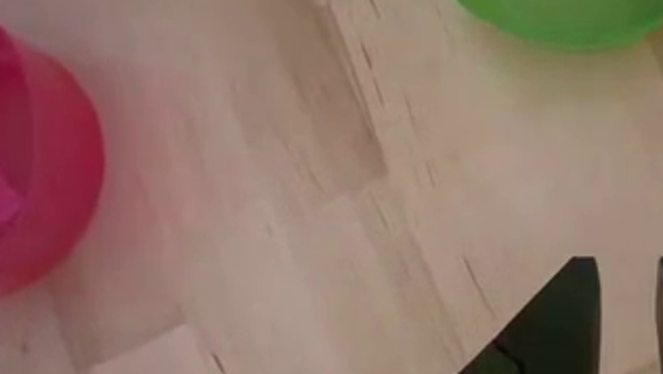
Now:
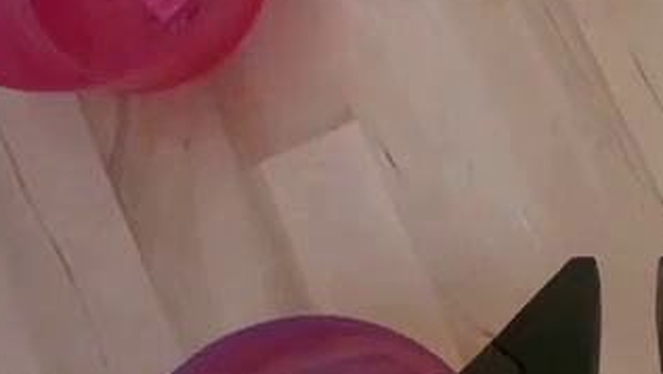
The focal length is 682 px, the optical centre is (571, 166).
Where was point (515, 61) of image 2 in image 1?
[344, 264]
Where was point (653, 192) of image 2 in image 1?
out of view
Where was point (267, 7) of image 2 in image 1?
[104, 207]
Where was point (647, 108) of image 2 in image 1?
[477, 313]
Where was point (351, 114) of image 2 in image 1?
[182, 317]
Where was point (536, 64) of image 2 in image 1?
[365, 266]
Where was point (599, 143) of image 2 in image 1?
[426, 351]
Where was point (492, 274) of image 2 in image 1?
out of view
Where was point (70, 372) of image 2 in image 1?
out of view
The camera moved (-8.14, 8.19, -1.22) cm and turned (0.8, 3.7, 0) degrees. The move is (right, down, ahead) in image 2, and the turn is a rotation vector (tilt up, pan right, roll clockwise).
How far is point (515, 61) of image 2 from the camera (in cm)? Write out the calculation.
In image 1: (344, 264)
Lens distortion: small
Corrected for the turn = (344, 264) rotated by (-0.8, -3.7, 0) degrees = (293, 276)
Shift in x = 293 - 515 = -222 px
Pixels from centre = 293 - 571 = -278 px
Depth = (focal length * move right - pixels from centre * move ahead) / shift = (682 * (-8.14) - (-278) * (-1.22)) / (-222) = (-5551.48 - 339.16) / (-222) = -5890.64 / (-222) = 26.5 cm
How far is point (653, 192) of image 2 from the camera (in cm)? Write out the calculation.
In image 1: out of view, so can't triangulate
Estimated depth: about 26.1 cm
